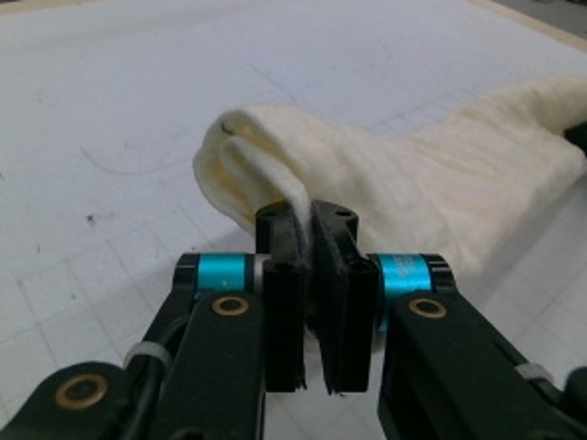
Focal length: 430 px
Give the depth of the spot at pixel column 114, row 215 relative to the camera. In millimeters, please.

It's roughly 205 millimeters from the lens.

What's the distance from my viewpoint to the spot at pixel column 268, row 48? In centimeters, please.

35.1 centimeters.

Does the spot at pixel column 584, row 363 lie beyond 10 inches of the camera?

Nope.

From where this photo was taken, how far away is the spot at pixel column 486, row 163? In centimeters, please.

The camera is 23.3 centimeters from the spot at pixel column 486, row 163.

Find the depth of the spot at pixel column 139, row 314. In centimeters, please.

The depth is 17.2 centimeters.

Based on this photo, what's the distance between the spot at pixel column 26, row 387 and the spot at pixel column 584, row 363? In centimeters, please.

Roughly 22.3 centimeters in a straight line.

